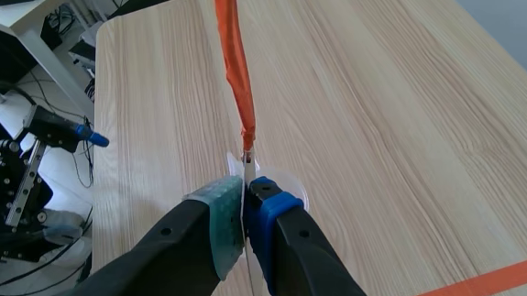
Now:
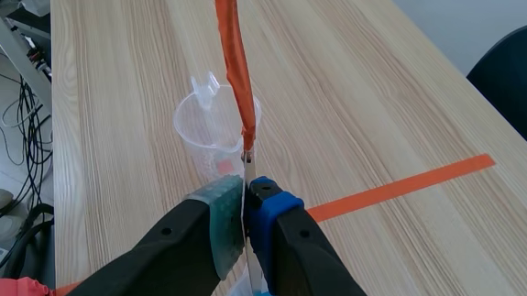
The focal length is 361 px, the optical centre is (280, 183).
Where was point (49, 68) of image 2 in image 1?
hidden
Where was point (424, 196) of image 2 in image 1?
out of view
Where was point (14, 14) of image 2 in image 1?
[75, 47]
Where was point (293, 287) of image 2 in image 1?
on the gripper
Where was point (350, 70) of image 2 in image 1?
[419, 115]
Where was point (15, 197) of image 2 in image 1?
[85, 220]
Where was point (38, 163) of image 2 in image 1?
hidden
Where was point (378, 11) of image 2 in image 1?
[453, 31]
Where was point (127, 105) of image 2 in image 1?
[167, 170]
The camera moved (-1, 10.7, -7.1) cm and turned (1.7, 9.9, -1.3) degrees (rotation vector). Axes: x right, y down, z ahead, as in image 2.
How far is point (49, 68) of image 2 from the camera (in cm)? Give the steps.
In image 1: hidden, so can't triangulate
Depth ≈ 114.0 cm
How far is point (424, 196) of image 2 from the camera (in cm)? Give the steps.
In image 1: out of view, so can't triangulate
Depth ≈ 43.0 cm
